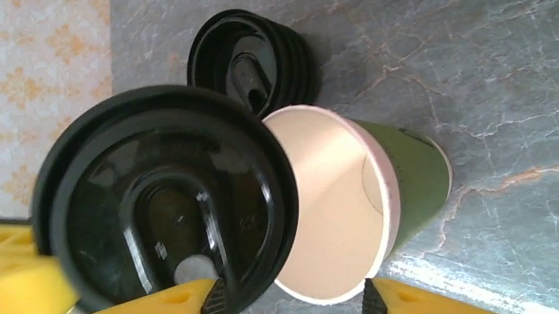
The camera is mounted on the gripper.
Looking at the picture, are the fingertips to the right or to the left of the black lid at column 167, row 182?

Right.

To avoid the takeout coffee cup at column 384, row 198, does the gripper go right or left?

Left.

